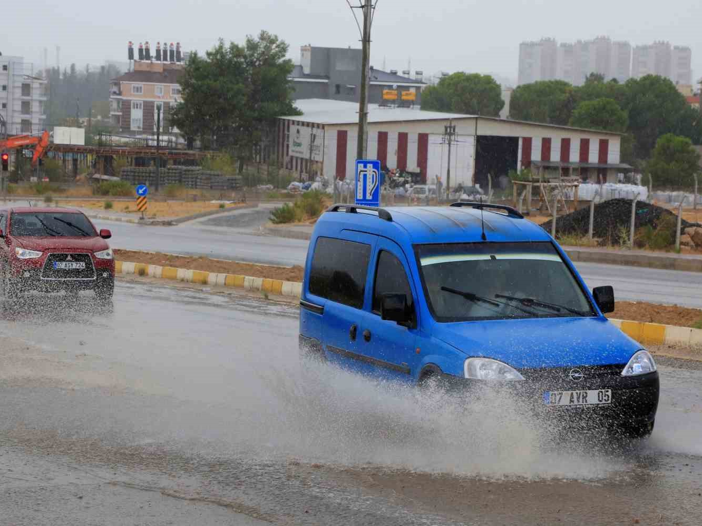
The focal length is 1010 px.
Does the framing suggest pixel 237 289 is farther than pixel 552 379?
Yes

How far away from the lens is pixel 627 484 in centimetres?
624

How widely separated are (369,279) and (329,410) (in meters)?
1.08

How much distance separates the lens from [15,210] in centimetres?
1682

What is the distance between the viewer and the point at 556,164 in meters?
79.1

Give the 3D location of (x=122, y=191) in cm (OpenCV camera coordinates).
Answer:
(-1585, -496, 7059)

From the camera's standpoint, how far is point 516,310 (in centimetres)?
736

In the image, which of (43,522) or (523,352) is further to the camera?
(523,352)

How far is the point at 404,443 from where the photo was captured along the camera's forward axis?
7059 millimetres

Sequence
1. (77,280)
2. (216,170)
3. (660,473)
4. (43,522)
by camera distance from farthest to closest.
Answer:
(216,170)
(77,280)
(660,473)
(43,522)

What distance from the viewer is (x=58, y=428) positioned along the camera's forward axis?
7638 millimetres

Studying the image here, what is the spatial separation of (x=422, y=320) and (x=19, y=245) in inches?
405

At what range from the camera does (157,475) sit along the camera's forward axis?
6.42 metres

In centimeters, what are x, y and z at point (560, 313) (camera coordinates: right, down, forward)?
(155, 37, 744)

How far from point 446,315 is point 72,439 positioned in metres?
2.82

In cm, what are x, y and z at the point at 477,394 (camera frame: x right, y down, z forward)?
(82, 86, 656)

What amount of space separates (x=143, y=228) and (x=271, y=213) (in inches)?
324

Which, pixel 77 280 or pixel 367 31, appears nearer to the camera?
pixel 77 280

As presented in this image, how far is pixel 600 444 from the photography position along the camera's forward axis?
682 centimetres

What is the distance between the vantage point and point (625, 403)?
6675 mm

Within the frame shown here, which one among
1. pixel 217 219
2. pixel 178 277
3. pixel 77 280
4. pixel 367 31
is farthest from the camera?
pixel 217 219

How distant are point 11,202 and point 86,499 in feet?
183

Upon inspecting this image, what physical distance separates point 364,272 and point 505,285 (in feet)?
3.82
